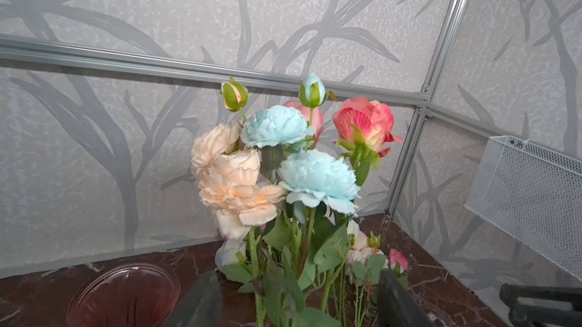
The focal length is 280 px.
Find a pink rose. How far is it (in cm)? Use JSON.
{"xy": [362, 114], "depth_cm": 32.6}
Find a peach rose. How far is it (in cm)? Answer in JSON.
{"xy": [216, 142], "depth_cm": 28.2}
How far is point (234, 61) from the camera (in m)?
0.609
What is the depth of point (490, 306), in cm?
74.7
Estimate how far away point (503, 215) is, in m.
0.690
